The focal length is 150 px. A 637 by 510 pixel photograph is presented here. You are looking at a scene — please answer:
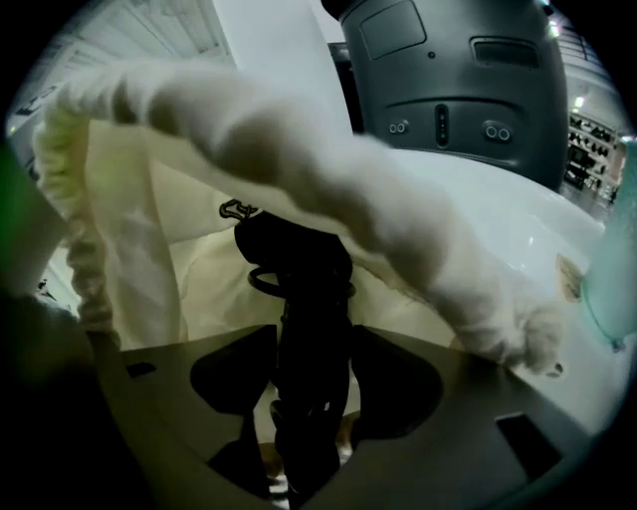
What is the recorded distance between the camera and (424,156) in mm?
173

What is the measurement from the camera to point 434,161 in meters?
0.157

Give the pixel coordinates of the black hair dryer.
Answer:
(305, 290)

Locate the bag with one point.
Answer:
(249, 138)

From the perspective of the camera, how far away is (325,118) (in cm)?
33.3

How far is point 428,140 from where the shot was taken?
0.252m

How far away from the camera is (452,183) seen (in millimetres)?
125
